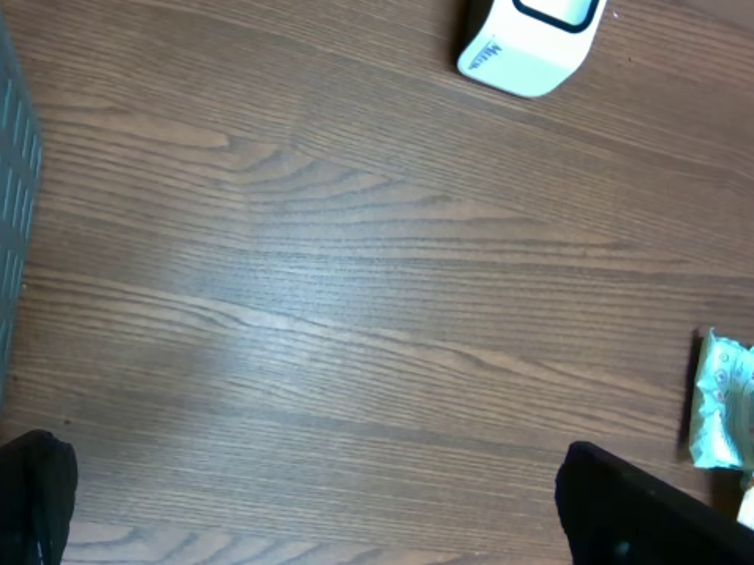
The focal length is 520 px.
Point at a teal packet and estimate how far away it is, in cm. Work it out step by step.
Pixel: (729, 423)
Edge pixels: (726, 467), (738, 344)
Size in pixels = sqrt((738 - 726)**2 + (467 - 344)**2) = 124 px
Real size ~ 11.1 cm
Depth = focal length * real size / size in pixels = 520 * 11.1 / 124 = 46.5 cm
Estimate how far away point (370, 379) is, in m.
0.40
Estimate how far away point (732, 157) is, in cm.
51.0
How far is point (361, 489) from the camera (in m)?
0.39
